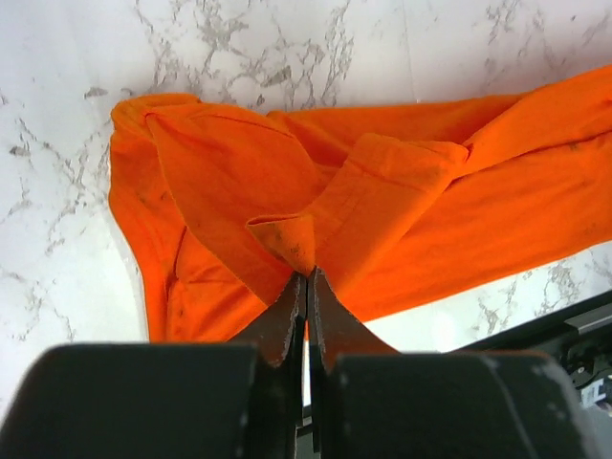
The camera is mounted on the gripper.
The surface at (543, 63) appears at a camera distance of 35 cm.
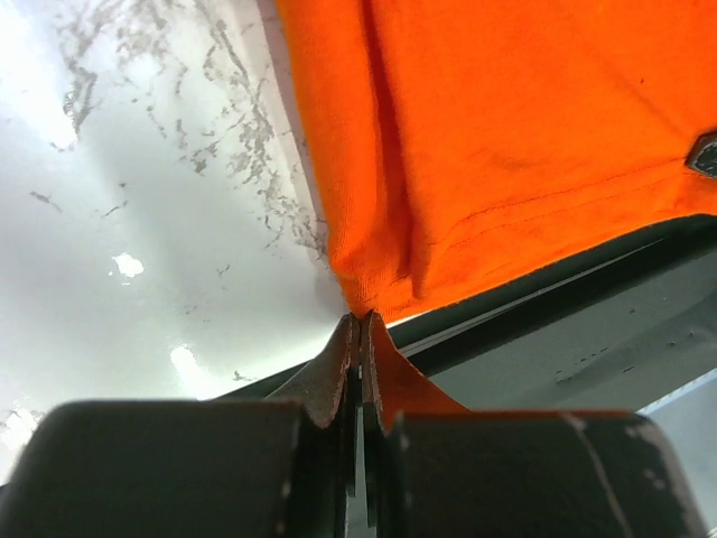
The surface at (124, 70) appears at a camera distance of 9 cm.
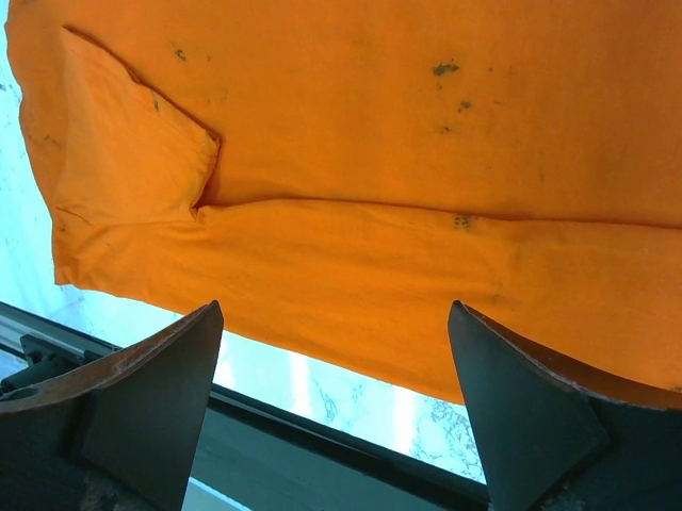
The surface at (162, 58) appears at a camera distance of 30 cm.
